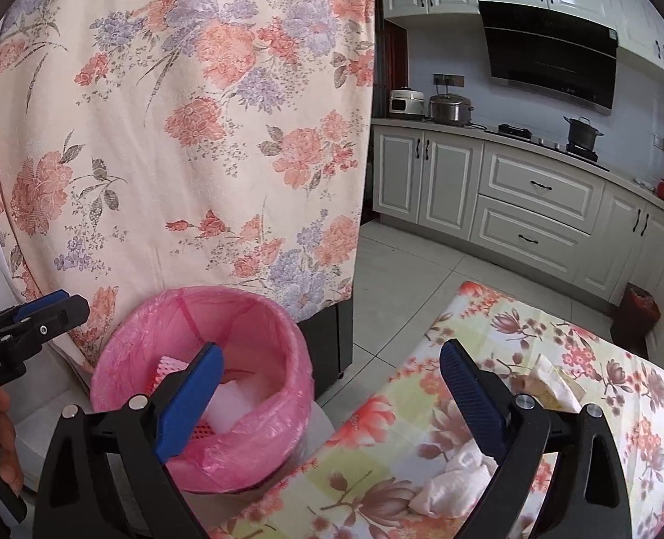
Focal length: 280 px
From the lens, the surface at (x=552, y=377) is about 8.4 inches away.
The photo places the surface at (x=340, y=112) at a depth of 19.3 inches.
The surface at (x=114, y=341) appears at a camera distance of 9.7 inches.
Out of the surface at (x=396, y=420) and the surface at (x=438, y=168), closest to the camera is the surface at (x=396, y=420).
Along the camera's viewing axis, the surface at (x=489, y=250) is 60.5 inches out.
